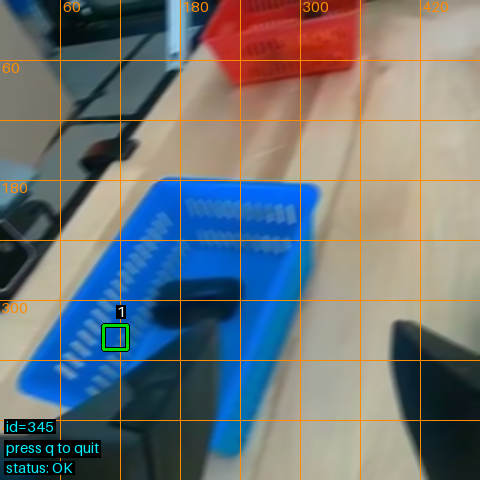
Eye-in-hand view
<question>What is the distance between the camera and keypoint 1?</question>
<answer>roughly 10.7 inches</answer>
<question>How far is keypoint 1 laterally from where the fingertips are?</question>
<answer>left 3.9 inches</answer>
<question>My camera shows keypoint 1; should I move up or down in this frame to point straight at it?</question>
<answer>down</answer>
